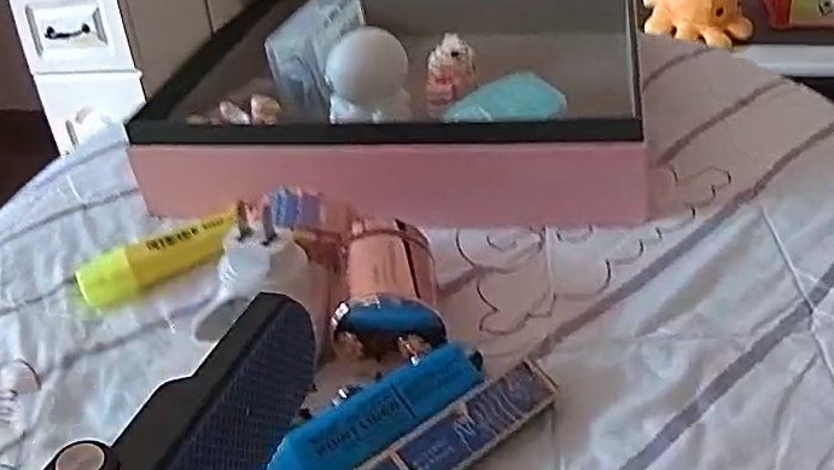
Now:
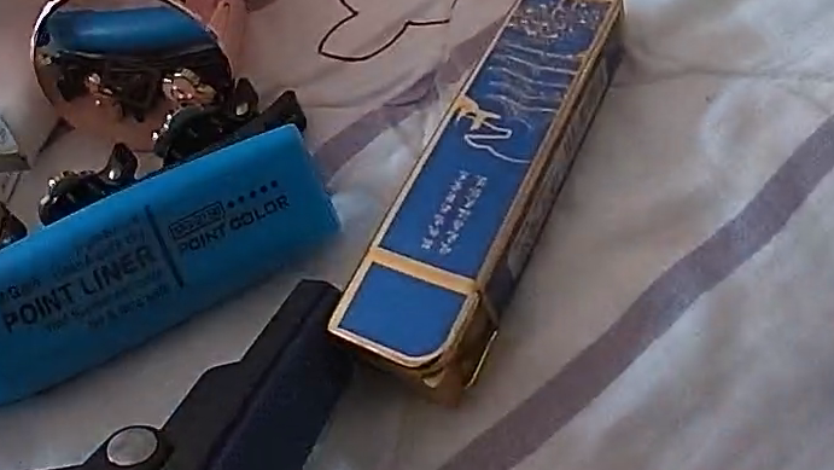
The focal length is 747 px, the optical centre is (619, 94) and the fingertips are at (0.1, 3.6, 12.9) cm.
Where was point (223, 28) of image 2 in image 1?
[443, 317]
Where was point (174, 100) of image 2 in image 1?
[405, 351]
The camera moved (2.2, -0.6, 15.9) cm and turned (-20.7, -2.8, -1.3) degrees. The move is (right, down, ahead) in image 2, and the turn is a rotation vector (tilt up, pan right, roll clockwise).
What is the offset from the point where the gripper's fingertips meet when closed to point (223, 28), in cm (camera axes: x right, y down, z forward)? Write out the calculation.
Same point in image 1: (443, 317)
Lens distortion: too large to triangulate
Depth ≈ 13.5 cm
Right of the camera ≈ -8.0 cm
Down from the camera ≈ -1.3 cm
From the fingertips = (right, down, depth) − fingertips = (-8.0, -1.3, 13.5) − (0.1, 3.6, 12.9) = (-8.1, -4.9, 0.6) cm
Would the fingertips close on that exact spot? no
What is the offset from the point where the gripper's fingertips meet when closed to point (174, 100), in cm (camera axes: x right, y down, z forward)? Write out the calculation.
Same point in image 1: (405, 351)
Lens distortion: too large to triangulate
Depth ≈ 13.7 cm
Right of the camera ≈ -9.4 cm
Down from the camera ≈ 0.1 cm
From the fingertips = (right, down, depth) − fingertips = (-9.4, 0.1, 13.7) − (0.1, 3.6, 12.9) = (-9.5, -3.5, 0.8) cm
Would the fingertips close on that exact spot? no
